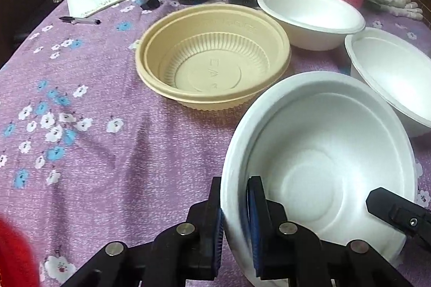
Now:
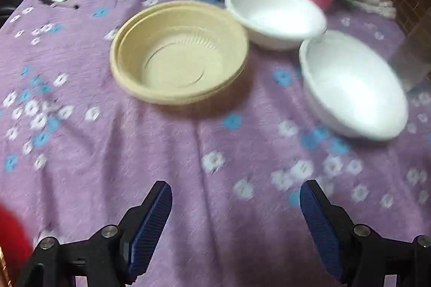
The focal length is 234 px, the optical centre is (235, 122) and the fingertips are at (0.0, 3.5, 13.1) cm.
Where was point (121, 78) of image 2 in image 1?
[148, 84]
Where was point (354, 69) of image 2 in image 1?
[398, 64]
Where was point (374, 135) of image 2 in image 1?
out of view
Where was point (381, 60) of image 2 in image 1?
[422, 55]
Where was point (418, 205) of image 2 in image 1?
out of view
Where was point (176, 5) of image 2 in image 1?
[206, 8]
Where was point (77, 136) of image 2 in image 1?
[96, 149]
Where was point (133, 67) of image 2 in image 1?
[162, 73]
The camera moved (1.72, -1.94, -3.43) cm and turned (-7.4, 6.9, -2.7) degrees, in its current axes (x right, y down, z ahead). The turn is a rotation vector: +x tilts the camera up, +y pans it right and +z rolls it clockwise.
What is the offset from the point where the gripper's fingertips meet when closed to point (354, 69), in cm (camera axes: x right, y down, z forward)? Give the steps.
Same point in image 1: (398, 64)
Lens distortion: significant, but it mostly cancels in the depth
Without the rotation = (398, 64) rotated by (7.4, -6.9, 2.7) degrees = (367, 43)
Shift in y = 43 - 69 = -26 px
Pixels from centre = 43 - 122 = -79 px
Depth = (focal length * move down - pixels from centre * move ahead) / shift = (234 * (-1.94) - (-79) * (-3.43)) / (-26) = (-453.96 - 270.97) / (-26) = -724.93 / (-26) = 27.9 cm
Right of the camera ≈ 16.0 cm
Down from the camera ≈ -7.2 cm
Offset = (right, down, depth) - fingertips = (16.0, -7.2, 27.9) - (0.0, 3.5, 13.1) = (16.0, -10.7, 14.8) cm
If I closed now, would that point be between the fingertips? no
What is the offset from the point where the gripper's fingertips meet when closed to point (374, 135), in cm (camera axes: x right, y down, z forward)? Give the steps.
Same point in image 1: out of view, so can't triangulate
Depth ≈ 19.4 cm
Right of the camera ≈ 13.1 cm
Down from the camera ≈ 1.2 cm
Offset = (right, down, depth) - fingertips = (13.1, 1.2, 19.4) - (0.0, 3.5, 13.1) = (13.1, -2.3, 6.3) cm
If I closed now, would that point be between the fingertips? no
